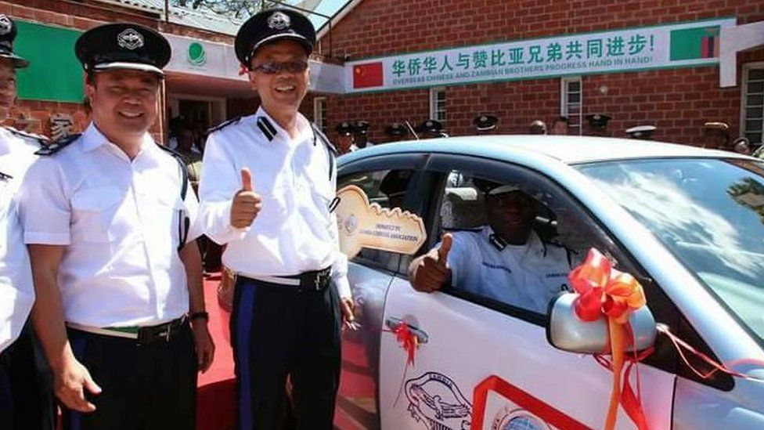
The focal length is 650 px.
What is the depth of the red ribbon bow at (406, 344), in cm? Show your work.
Endpoints: (395, 324), (414, 364)
Physical size ≈ 14.9 cm
Apparent size = √((414 − 395)² + (364 − 324)²) = 44 px
Depth = focal length × physical size / apparent size = 650 × 14.9 / 44 = 220.1 cm
